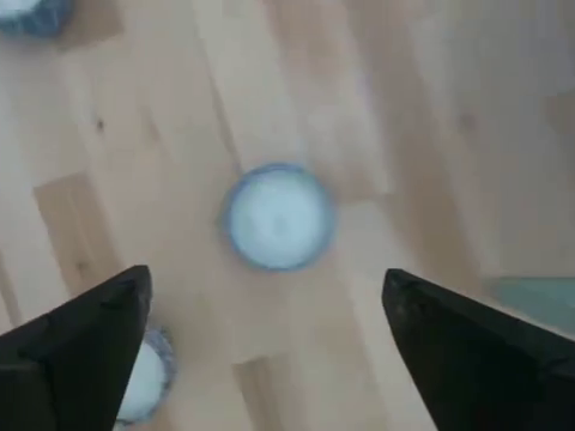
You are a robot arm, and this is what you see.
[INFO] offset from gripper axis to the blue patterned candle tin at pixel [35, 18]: left 0.12 meters / up 0.08 meters
